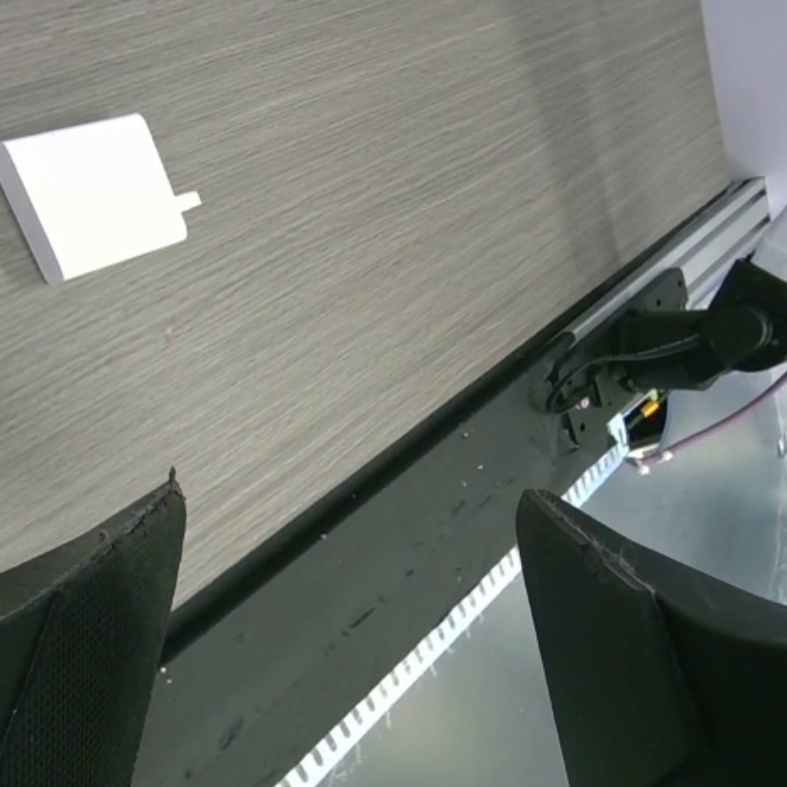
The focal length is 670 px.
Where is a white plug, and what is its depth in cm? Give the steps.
Pixel: (92, 198)
Endpoints: (17, 217), (163, 168)
Size in the image = √((163 − 17)² + (217 − 168)²) = 154 px
Real size ≈ 6.0 cm
Depth = focal length × real size / size in the image = 670 × 6.0 / 154 = 26.1 cm
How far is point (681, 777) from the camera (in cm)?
7.6
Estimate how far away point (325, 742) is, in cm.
38.4
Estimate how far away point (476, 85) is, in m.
0.427
